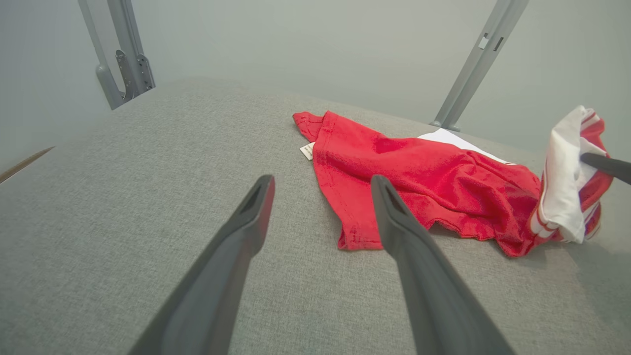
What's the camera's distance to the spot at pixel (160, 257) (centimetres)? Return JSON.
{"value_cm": 18.5}
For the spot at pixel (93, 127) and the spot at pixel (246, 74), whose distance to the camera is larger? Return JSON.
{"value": "spot at pixel (246, 74)"}
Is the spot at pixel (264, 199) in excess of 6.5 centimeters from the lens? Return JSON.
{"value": true}
